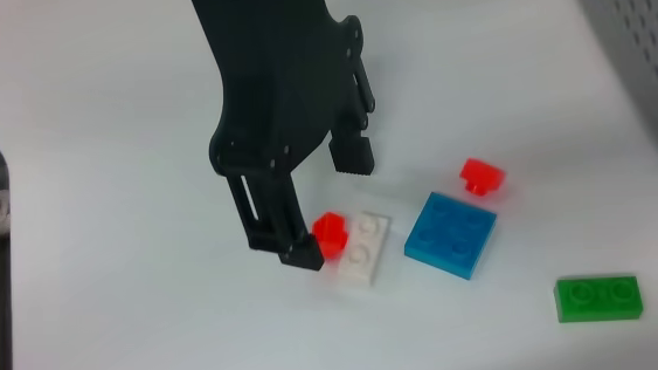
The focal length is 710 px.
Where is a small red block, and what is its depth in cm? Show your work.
Location: (329, 230)
Endpoints: (324, 215), (341, 252)
Span in the image = sqrt((341 - 324)^2 + (252 - 215)^2) = 41 px
True span: about 1.9 cm
Depth = focal length * true span / span in the image = 710 * 1.9 / 41 = 32.9 cm
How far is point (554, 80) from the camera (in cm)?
35.2
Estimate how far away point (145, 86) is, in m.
0.399
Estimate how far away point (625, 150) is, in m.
0.327
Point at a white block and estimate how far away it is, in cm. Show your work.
Location: (358, 265)
Endpoints: (353, 281), (373, 214)
Span in the image = sqrt((373 - 353)^2 + (281 - 214)^2) = 70 px
True span: about 3.3 cm
Depth = focal length * true span / span in the image = 710 * 3.3 / 70 = 33.5 cm
